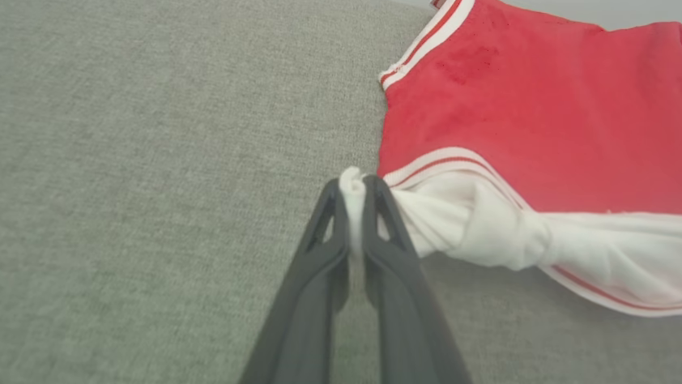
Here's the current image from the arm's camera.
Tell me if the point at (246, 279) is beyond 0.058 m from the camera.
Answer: Yes
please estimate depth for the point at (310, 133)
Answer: It's 0.184 m away.
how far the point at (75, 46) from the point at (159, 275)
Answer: Around 0.141 m, point to point.
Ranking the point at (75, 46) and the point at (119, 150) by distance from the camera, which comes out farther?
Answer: The more distant is the point at (75, 46).
